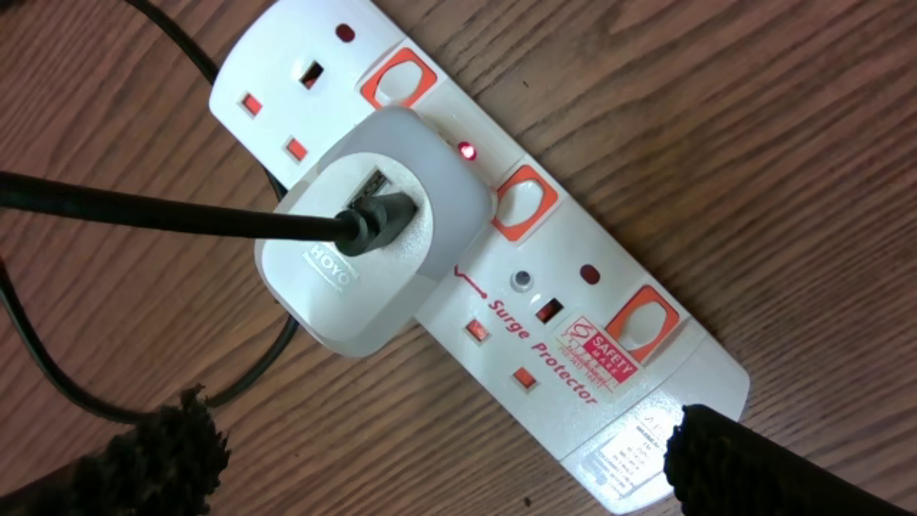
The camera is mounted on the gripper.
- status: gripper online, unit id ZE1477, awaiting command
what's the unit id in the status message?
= it's ZE1477
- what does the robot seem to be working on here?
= probably handling a plug or power strip
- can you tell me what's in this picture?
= a white surge protector power strip with orange-red switches lies on a wood-grain surface, with a white and grey plug adapter in one outlet and black cables around it.
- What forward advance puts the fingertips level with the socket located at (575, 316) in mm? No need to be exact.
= 53
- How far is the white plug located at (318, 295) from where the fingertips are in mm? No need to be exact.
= 54
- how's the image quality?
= it's fairly well lit and mostly sharp, though the small label print is hard to read.
